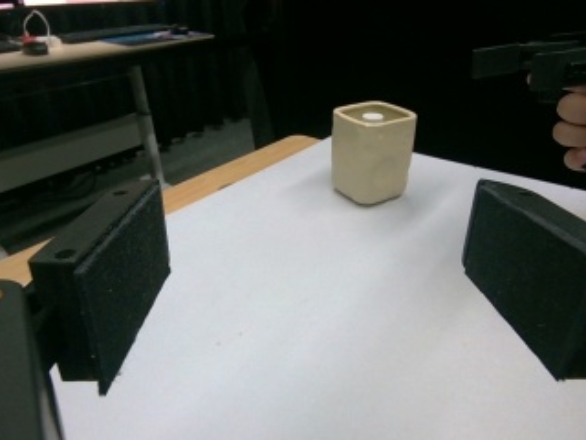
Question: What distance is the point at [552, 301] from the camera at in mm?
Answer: 82mm

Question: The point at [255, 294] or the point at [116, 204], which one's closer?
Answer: the point at [116, 204]

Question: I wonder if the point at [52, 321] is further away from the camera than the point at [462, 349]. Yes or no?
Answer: no

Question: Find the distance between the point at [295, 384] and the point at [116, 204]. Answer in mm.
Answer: 236mm

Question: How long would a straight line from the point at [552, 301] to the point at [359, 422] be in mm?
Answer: 214mm

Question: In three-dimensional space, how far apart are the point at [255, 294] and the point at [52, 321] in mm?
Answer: 308mm

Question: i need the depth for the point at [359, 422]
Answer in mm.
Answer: 261mm

